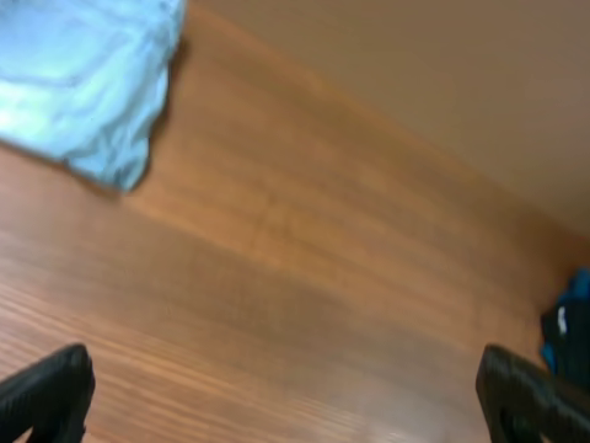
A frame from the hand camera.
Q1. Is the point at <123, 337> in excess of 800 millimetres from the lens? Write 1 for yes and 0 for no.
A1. 0

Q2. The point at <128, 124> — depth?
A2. 416 millimetres

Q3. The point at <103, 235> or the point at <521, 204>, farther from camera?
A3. The point at <521, 204>

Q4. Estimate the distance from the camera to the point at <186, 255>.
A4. 425 millimetres

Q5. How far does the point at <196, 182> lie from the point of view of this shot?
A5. 471 millimetres

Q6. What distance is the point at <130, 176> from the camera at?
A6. 419 millimetres

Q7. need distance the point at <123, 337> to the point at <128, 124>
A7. 216 millimetres

